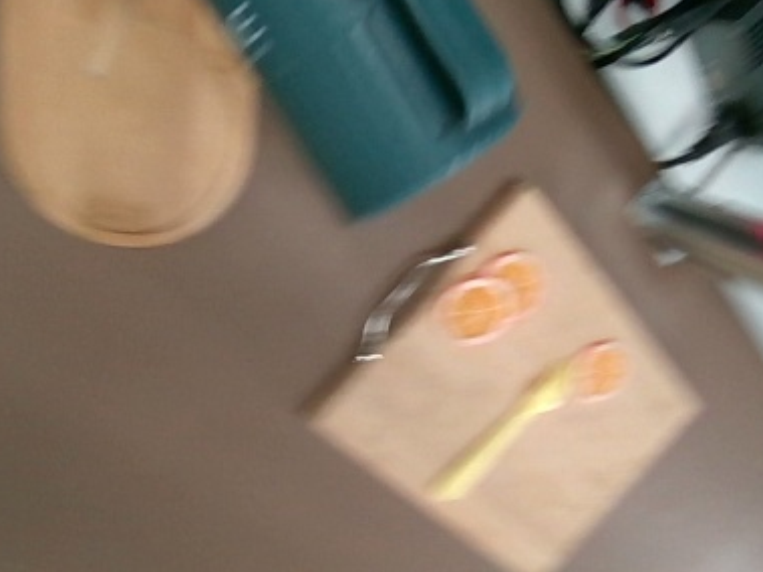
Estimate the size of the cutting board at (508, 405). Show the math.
Real size ≈ 24.6 cm
Edges: (418, 505), (613, 290)
Size in the image = √((613 − 418)² + (505 − 290)²) = 290 px
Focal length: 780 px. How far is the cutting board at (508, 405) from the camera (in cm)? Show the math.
Distance = focal length × real size ÷ size in the image = 780 × 24.6 ÷ 290 = 66.2 cm
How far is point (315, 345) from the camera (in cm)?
56.9
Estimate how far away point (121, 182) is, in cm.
45.6
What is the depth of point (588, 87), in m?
0.583
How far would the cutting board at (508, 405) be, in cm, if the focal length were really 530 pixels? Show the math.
Distance = focal length × real size ÷ size in the image = 530 × 24.6 ÷ 290 = 45.0 cm
